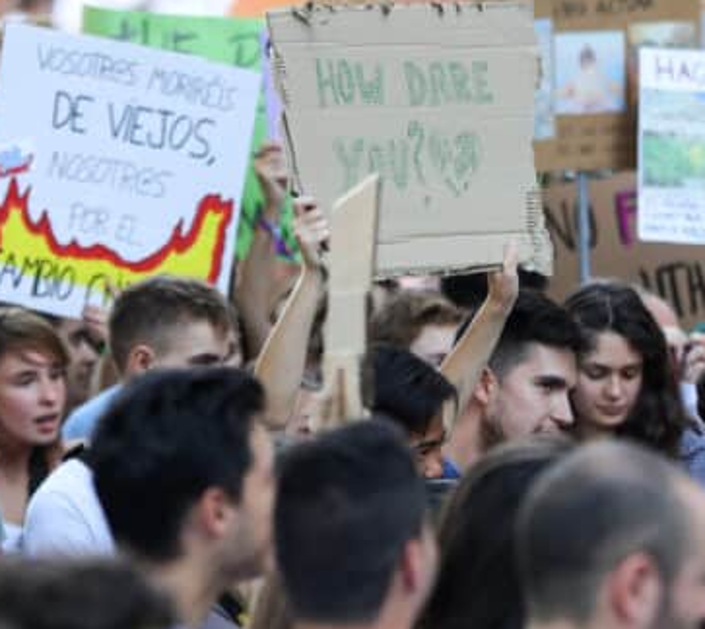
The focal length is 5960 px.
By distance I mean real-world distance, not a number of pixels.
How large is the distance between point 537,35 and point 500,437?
336 cm

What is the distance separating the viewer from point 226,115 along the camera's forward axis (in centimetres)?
1558

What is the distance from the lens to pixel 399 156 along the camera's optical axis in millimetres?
13572

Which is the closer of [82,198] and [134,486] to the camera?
[134,486]

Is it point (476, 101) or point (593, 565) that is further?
point (476, 101)

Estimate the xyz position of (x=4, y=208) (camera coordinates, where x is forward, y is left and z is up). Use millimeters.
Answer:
(15318, 894, 272)

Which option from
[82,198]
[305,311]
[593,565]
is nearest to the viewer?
[593,565]

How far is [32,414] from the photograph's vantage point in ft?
42.8

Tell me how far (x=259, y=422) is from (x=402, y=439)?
0.77 feet

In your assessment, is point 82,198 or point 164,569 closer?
point 164,569

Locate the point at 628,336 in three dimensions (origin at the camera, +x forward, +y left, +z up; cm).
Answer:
(1305, -60, -5)

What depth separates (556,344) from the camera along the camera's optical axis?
41.1ft

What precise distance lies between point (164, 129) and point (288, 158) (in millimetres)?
2189

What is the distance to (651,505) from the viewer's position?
300 inches

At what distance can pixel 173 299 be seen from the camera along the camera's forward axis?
12.6m

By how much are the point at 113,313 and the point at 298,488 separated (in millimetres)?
4662

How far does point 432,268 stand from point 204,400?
5.06m

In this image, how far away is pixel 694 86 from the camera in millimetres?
16254

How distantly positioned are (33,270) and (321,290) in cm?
318

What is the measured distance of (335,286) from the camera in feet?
32.8

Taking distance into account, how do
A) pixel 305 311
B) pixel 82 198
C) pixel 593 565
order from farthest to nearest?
pixel 82 198 → pixel 305 311 → pixel 593 565

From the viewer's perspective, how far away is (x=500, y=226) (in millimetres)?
13750

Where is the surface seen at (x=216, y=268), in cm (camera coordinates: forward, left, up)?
(1549, 35, 12)
